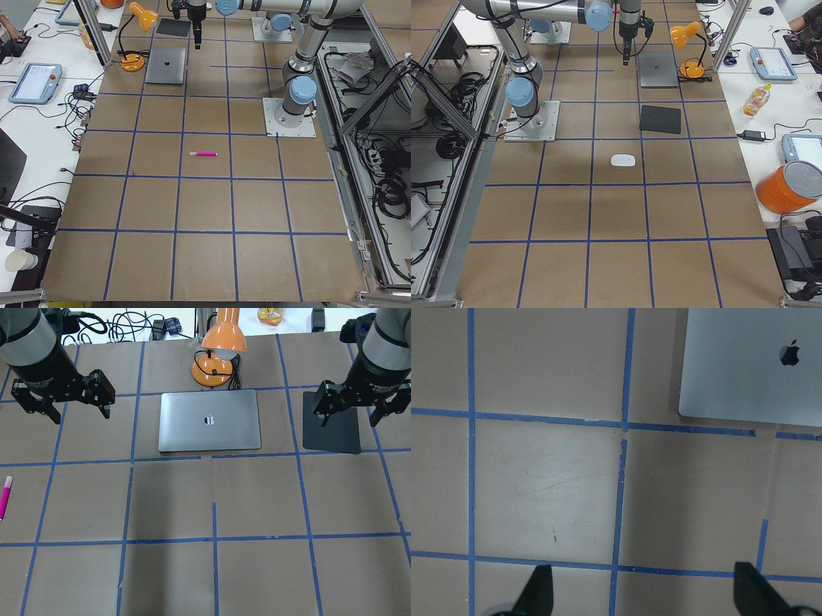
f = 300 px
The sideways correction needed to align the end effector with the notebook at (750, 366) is 18.5 cm to the right.
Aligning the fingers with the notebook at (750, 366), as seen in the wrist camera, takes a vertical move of 17.0 cm up.
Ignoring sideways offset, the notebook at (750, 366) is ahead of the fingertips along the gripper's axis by 31.0 cm.
